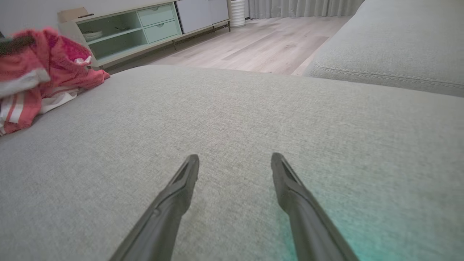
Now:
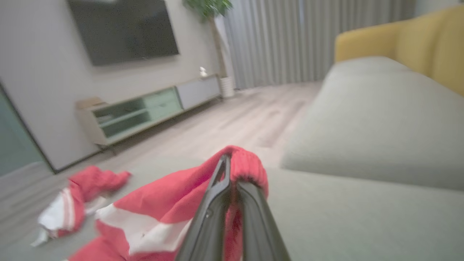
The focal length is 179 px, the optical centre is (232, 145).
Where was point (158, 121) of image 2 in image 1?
[154, 46]
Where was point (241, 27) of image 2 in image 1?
out of view
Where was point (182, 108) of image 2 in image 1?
[183, 32]
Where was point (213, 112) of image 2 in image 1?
[219, 41]
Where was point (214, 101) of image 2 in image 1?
[220, 30]
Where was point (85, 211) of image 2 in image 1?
[44, 107]
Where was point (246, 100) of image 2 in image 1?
[258, 31]
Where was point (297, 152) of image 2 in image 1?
[327, 65]
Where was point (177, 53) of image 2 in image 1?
out of view
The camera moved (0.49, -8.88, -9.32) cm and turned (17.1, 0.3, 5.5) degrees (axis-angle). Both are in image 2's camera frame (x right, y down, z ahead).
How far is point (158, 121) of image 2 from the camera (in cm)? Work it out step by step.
Same point in image 1: (154, 46)
Lens distortion: small
With the camera's turn undone = (154, 46) rotated by (-17.1, -0.3, -5.5) degrees = (155, 114)
Disparity in y = 114 - 121 = -7 px, too small to triangulate
Estimated depth ≈ 215.2 cm
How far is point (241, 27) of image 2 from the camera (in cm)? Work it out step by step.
Same point in image 1: out of view, so can't triangulate
Estimated depth ≈ 348.6 cm
